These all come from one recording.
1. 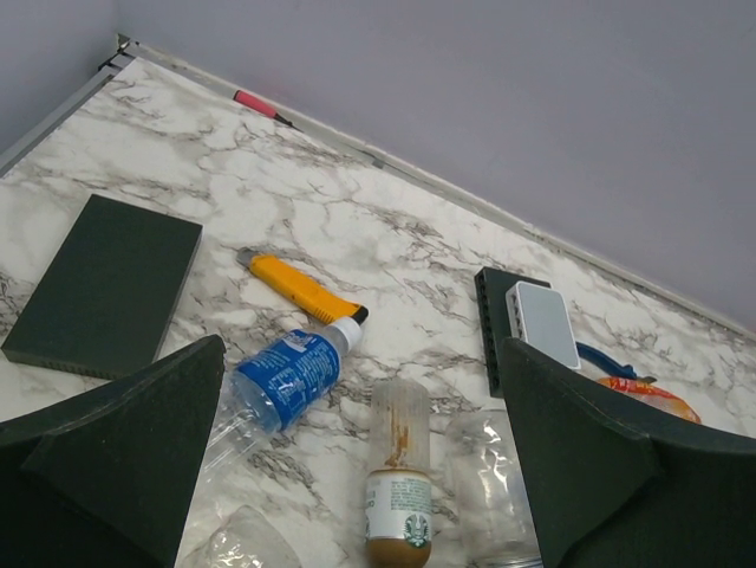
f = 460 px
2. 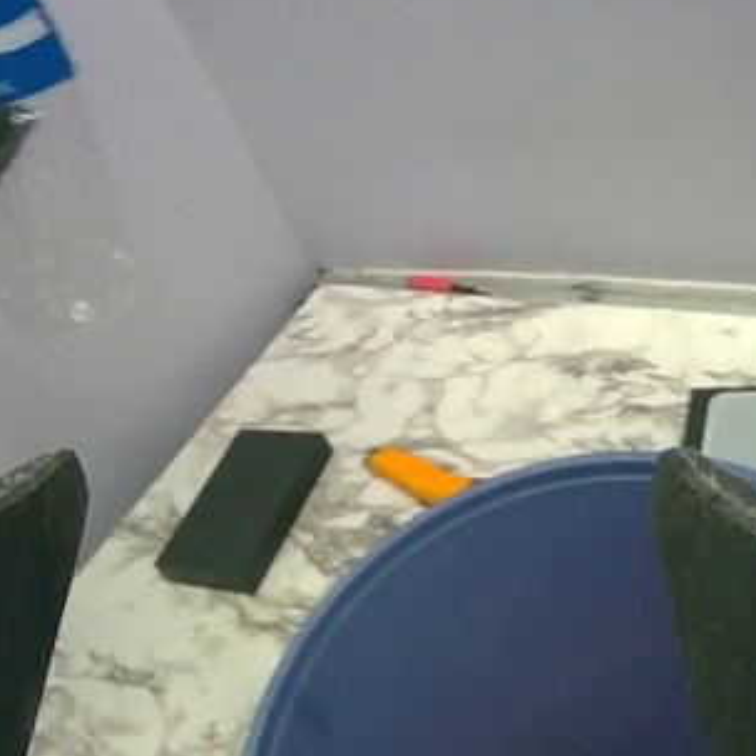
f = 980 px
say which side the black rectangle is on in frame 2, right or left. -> left
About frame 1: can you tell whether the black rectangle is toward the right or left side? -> left
